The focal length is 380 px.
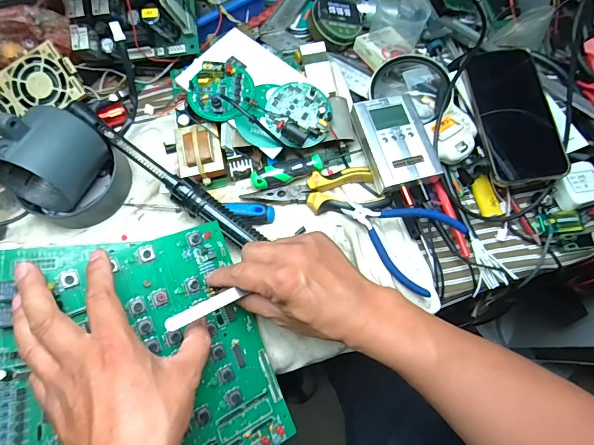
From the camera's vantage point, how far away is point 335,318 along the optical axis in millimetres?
311

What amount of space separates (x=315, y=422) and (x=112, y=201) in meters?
0.732

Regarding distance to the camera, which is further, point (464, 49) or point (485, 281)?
point (464, 49)

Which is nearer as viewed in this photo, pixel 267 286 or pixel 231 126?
pixel 267 286

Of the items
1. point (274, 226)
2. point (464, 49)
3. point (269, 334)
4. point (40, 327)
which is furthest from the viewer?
point (464, 49)

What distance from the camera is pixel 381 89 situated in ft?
1.520

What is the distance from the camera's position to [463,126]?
0.413m

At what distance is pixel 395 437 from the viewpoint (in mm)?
473

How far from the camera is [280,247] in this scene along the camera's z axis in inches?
12.68

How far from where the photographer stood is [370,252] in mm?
389

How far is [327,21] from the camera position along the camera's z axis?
460 millimetres

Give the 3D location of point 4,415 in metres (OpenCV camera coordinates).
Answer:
(-0.251, 0.166, 0.338)

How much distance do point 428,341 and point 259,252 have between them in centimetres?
15.6

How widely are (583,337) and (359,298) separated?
0.637 metres

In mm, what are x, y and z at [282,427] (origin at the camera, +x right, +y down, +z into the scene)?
(-13, 193, 361)

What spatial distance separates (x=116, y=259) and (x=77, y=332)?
69mm

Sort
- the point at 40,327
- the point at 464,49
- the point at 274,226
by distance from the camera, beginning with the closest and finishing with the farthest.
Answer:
the point at 40,327 → the point at 274,226 → the point at 464,49

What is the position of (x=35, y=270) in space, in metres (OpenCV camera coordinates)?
(-0.195, 0.036, 0.291)

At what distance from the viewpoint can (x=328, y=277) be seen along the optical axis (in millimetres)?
312

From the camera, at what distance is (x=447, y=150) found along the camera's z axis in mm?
412

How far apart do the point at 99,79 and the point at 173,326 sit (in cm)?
34.4

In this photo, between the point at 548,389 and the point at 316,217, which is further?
the point at 316,217

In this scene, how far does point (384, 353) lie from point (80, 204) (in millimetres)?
329
